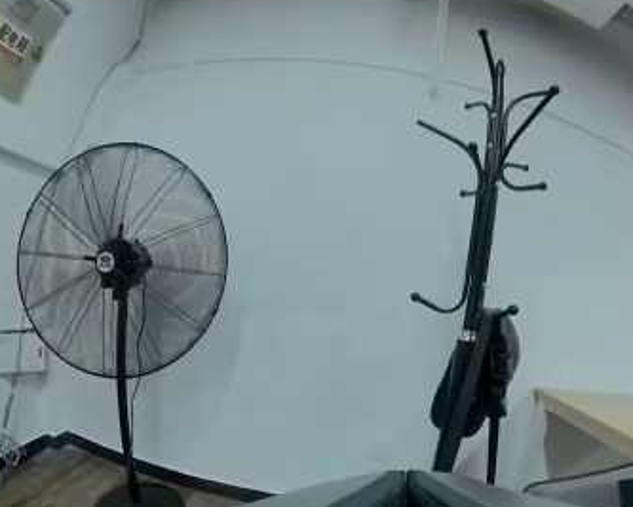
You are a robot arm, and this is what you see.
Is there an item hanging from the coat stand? Yes, an item is hanging from the coat stand.
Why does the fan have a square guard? The fan's guard is round.
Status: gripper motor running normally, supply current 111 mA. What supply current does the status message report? 111 mA
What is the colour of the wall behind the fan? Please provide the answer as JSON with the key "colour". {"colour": "white"}
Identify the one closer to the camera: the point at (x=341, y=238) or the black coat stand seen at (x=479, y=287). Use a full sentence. Of the point at (x=341, y=238) and the black coat stand seen at (x=479, y=287), the shallower in depth is the black coat stand seen at (x=479, y=287).
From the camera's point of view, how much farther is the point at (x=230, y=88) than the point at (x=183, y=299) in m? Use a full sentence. The point at (x=230, y=88) is farther from the camera than the point at (x=183, y=299) by 0.41 meters.
